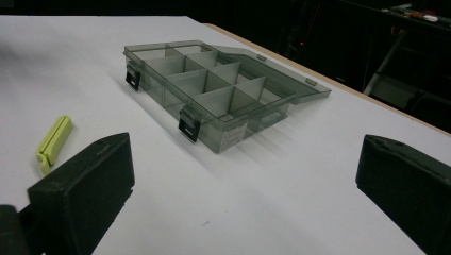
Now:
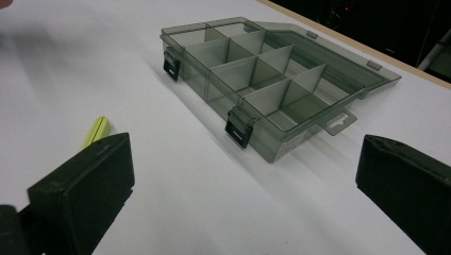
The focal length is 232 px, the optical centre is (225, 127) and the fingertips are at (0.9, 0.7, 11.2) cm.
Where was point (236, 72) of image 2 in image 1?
[190, 82]
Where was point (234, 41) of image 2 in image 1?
[189, 58]
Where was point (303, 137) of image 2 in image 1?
[245, 132]
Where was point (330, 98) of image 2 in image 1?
[267, 102]
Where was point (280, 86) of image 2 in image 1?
[226, 91]
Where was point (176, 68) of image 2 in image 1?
[136, 79]
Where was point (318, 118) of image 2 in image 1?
[255, 115]
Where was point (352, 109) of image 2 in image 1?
[289, 113]
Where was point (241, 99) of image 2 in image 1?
[191, 99]
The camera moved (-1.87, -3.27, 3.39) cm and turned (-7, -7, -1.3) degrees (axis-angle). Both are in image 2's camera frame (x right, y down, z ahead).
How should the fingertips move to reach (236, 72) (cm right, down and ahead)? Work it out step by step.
In image 1: (190, 82)
Lens distortion: small
With the camera's turn undone = (190, 82) rotated by (7, 7, 1.3) degrees = (219, 52)
Shift in y = 52 - 72 = -20 px
Pixels from centre = 52 - 127 = -75 px
Depth = (focal length × move down - pixels from centre × move ahead) / shift = (232 × (-3.27) - (-75) × 3.39) / (-20) = (-758.64 - (-254.25)) / (-20) = -504.39 / (-20) = 25.2 cm
Right of the camera = (x - centre x) × depth / focal length = (236 - 225) × 25.2 / 232 = 1.2 cm
Down from the camera = (y - centre y) × depth / focal length = (72 - 127) × 25.2 / 232 = -6.0 cm
Offset = (right, down, depth) - fingertips = (1.2, -6.0, 25.2) - (0.9, 0.7, 11.2) = (0.3, -6.7, 14.0) cm
Would closing now pinch that exact spot? no
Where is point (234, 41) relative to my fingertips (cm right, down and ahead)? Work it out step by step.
In image 1: (189, 58)
Lens distortion: small
With the camera's turn undone = (189, 58) rotated by (7, 7, 1.3) degrees = (219, 26)
Shift in x = 219 - 234 = -15 px
Pixels from centre = 219 - 225 = -6 px
Depth = (focal length × move right - pixels from centre × move ahead) / shift = (232 × (-1.87) - (-6) × 3.39) / (-15) = (-433.84 - (-20.34)) / (-15) = -413.5 / (-15) = 27.6 cm
Right of the camera = (x - centre x) × depth / focal length = (234 - 225) × 27.6 / 232 = 1.1 cm
Down from the camera = (y - centre y) × depth / focal length = (41 - 127) × 27.6 / 232 = -10.2 cm
Offset = (right, down, depth) - fingertips = (1.1, -10.2, 27.6) - (0.9, 0.7, 11.2) = (0.2, -10.9, 16.4) cm
Would closing now pinch that exact spot? no
